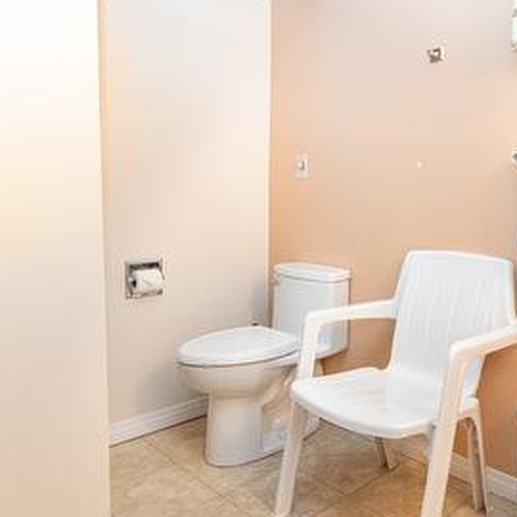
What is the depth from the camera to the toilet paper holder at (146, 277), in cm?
204.9
